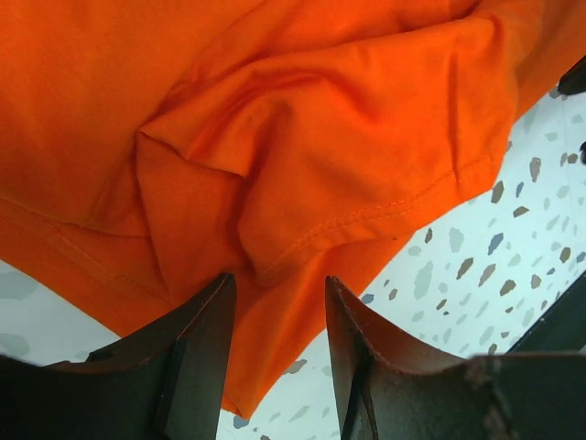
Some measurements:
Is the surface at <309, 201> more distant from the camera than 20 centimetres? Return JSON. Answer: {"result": false}
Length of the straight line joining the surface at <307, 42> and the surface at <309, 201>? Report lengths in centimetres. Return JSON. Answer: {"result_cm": 6.2}
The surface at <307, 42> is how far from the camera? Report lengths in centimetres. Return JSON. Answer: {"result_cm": 13.9}
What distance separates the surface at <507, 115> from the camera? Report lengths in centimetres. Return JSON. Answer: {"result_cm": 16.4}
